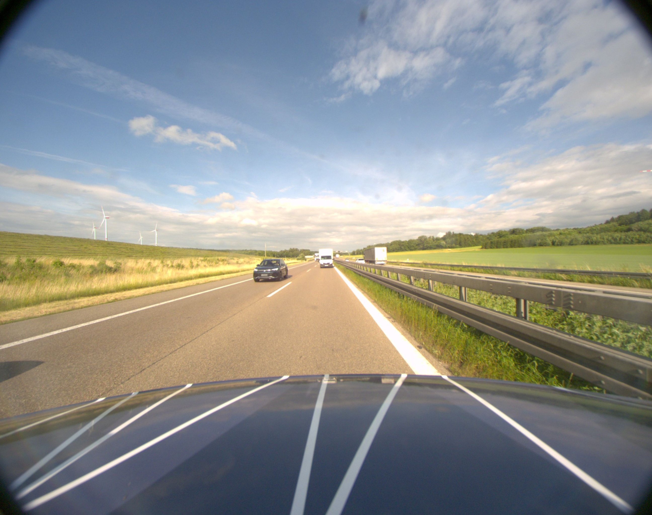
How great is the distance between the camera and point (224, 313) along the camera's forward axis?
7225 mm

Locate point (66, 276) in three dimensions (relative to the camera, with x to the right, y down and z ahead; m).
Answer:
(-23.55, 1.53, 20.66)

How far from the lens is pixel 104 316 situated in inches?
297

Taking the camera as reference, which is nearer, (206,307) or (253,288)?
(206,307)

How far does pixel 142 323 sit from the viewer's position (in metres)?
6.47

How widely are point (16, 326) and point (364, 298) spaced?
1099 cm

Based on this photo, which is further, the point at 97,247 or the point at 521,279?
the point at 97,247

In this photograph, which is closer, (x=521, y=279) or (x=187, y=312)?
(x=187, y=312)

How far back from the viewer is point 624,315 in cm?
329

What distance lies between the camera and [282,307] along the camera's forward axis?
7.86 m

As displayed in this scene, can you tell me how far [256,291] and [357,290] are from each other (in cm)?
538

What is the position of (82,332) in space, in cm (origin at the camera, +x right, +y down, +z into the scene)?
(-615, 182, 576)

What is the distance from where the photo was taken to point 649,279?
11.4 meters

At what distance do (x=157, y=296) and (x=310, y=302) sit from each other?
8.63 metres

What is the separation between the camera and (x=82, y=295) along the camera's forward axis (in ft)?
38.5

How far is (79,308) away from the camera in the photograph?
9044 millimetres

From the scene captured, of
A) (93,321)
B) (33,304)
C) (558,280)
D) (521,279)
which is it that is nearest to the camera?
(93,321)

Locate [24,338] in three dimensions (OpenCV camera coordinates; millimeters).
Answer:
(-7348, 1896, 5551)

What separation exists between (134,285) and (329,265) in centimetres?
2492

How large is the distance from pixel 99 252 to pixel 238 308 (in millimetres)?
53297

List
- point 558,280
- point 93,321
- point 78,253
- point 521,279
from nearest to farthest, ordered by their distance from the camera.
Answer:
point 93,321
point 558,280
point 521,279
point 78,253

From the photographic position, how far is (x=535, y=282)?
14.6 meters

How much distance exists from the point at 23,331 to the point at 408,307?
34.3 ft
